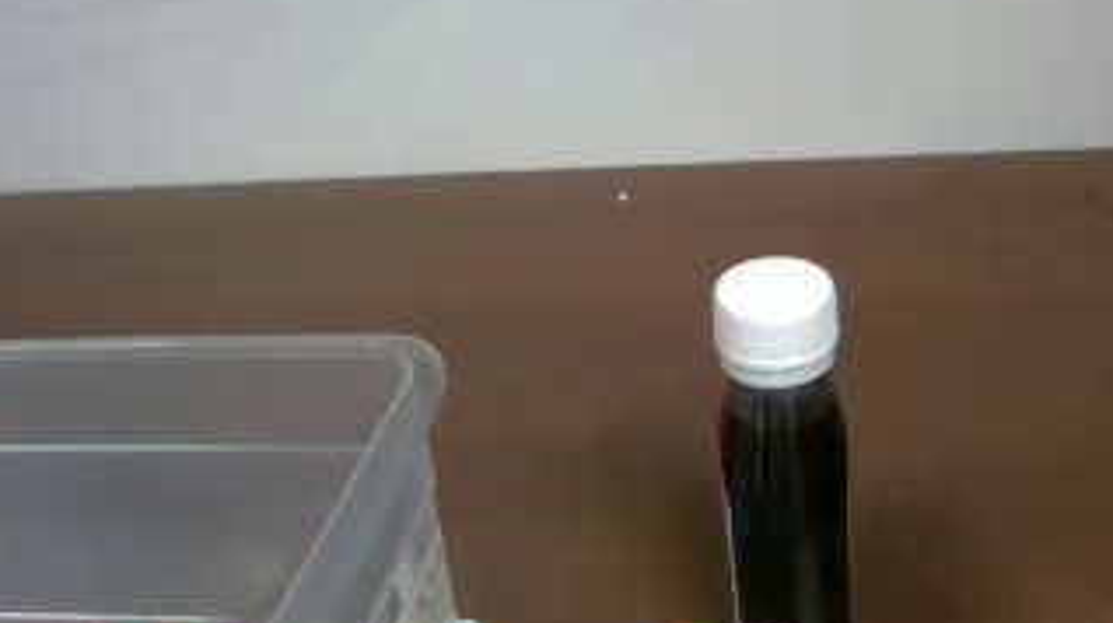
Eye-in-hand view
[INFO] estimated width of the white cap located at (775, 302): 3 centimeters
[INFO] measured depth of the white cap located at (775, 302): 27 centimeters
